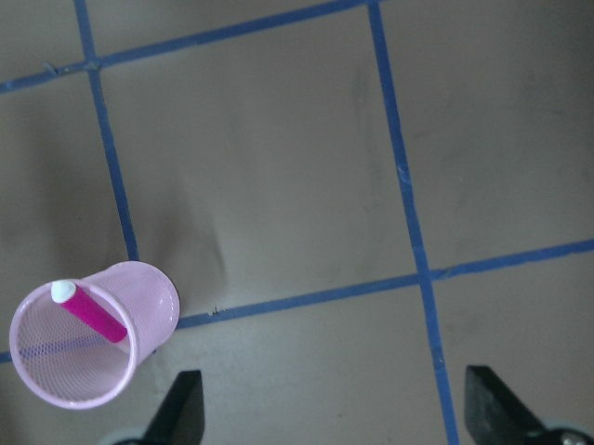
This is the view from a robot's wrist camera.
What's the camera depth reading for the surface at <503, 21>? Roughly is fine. 34 centimeters
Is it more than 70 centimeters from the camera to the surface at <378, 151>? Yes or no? No
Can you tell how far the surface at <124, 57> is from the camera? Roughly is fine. 37 centimeters
